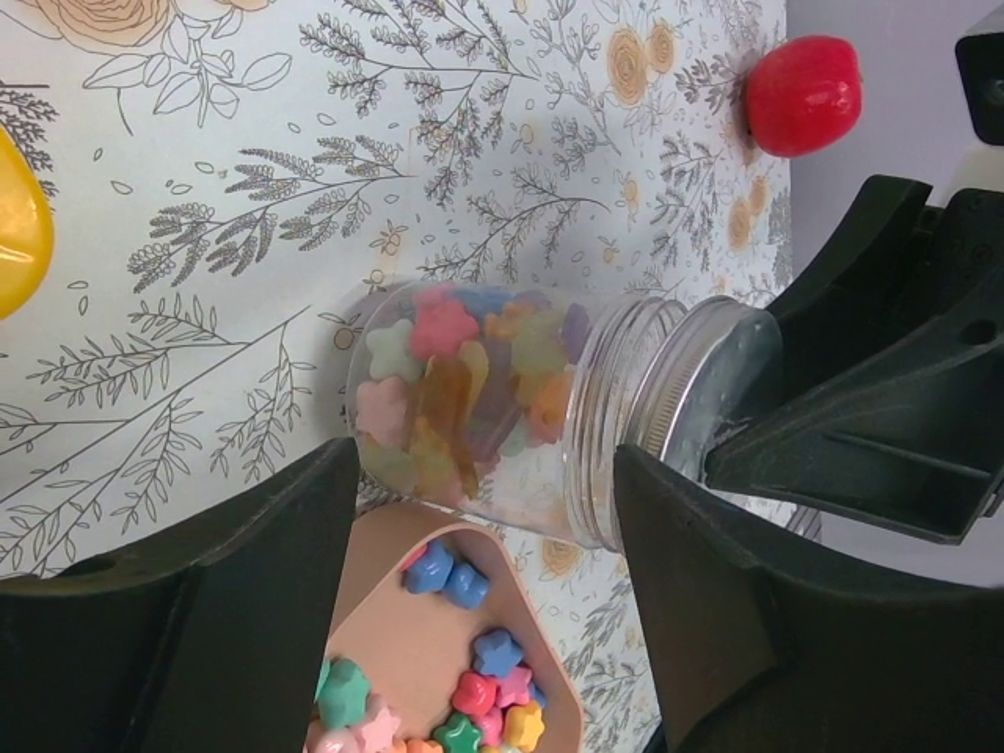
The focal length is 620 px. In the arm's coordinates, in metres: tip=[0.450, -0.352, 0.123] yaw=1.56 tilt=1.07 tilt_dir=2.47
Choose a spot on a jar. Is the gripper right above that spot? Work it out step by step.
Jar: at (493, 399)
Spot straight below the gripper: (279, 412)
Offset right in the image ≈ 0.027 m
Offset up in the image ≈ 0.009 m
Image right, in the arm's axes = (cos(yaw), sin(yaw)) = (cos(1.56), sin(1.56)) = (0.011, 1.000)
Image up, in the arm's axes = (-sin(yaw), cos(yaw)) = (-1.000, 0.011)
Move = offset right × image right + offset up × image up = 0.027 × (0.011, 1.000) + 0.009 × (-1.000, 0.011) = (-0.009, 0.027) m
New position = tip + move = (0.450, -0.352) + (-0.009, 0.027) = (0.441, -0.325) m
Length of the move = √((-0.009)² + 0.027²) = 0.028 m
Lined up (within 0.02 m)? 0.028 ≥ 0.02, so no
